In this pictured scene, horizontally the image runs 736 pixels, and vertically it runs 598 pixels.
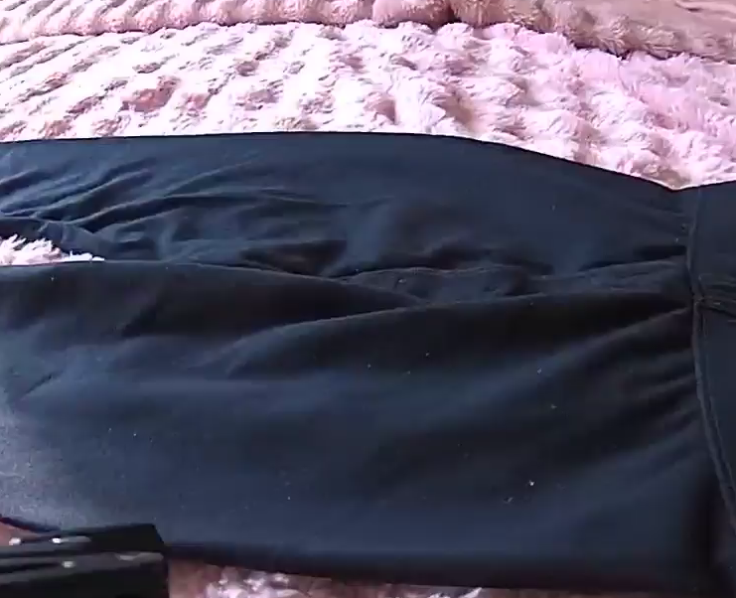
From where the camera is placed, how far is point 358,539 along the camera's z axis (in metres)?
0.264

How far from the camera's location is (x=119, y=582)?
0.325ft

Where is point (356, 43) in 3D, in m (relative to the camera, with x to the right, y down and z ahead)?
(-0.022, -0.329, 0.914)

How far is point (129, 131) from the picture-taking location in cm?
67.8

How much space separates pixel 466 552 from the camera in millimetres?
251

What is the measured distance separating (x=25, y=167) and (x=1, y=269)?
235 mm

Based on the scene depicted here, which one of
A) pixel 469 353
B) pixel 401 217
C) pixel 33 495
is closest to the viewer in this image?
pixel 33 495

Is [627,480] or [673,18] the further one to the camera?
[673,18]

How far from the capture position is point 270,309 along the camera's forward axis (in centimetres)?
39.9

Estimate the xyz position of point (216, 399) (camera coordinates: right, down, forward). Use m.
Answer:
(-0.072, 0.045, 0.342)

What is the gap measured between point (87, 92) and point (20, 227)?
338 millimetres

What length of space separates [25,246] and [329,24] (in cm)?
69.2

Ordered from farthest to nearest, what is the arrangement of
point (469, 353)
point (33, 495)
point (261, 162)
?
point (261, 162)
point (469, 353)
point (33, 495)

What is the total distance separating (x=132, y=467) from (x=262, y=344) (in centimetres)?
9.7

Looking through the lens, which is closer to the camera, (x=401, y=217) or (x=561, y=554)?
(x=561, y=554)

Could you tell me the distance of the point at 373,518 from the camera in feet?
0.899

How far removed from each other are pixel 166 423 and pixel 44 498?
67mm

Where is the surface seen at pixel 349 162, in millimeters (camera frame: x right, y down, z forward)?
(-16, -104, 560)

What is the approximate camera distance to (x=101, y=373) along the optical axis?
368 millimetres

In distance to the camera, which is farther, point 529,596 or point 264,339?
point 264,339

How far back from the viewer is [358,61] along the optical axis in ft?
2.705

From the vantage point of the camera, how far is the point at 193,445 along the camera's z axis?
318 millimetres

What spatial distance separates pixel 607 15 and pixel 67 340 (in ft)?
2.810
